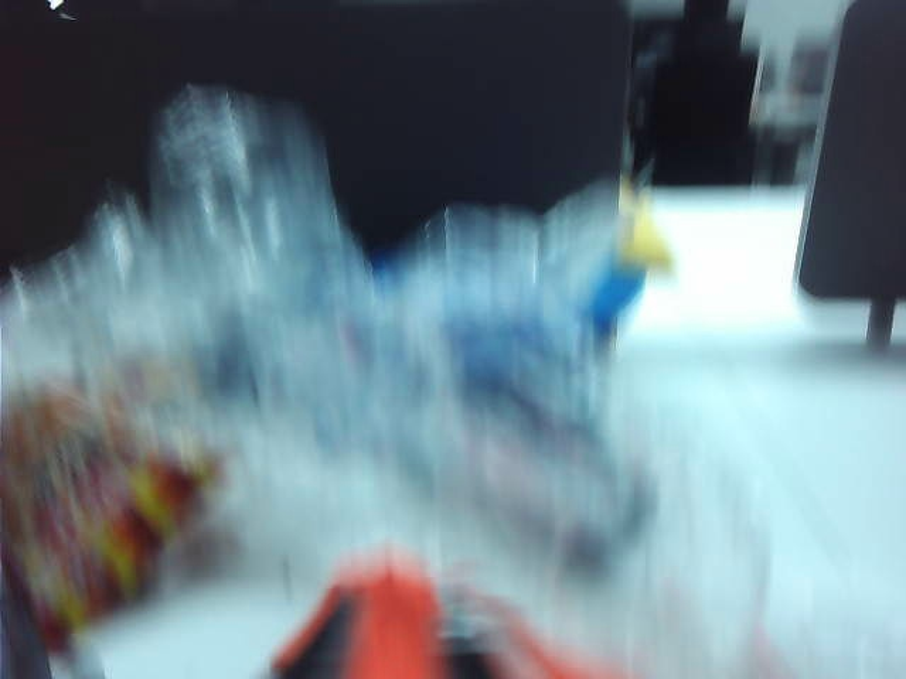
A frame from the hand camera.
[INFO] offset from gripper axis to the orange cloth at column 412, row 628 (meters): left by 0.02, down by 0.24
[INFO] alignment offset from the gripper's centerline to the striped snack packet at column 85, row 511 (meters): left by 0.23, down by 0.22
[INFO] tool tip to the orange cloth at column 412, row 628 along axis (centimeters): 16
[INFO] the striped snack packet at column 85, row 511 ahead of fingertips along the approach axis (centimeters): 22
